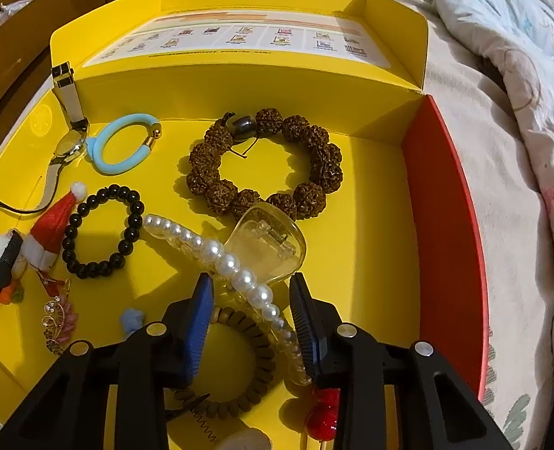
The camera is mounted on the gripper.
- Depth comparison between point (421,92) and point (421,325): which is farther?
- Point (421,92) is deeper.
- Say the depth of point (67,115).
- Around 19.0 centimeters.
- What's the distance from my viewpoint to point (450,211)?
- Depth: 11.8 centimeters.
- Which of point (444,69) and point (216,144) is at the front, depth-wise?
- point (216,144)
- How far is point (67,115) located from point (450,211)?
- Close to 33.0 centimeters.
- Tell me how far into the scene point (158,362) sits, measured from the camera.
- The depth is 6.4 centimeters.
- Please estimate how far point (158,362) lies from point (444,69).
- Approximately 36.3 centimeters.
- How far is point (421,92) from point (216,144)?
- About 14.7 centimeters.
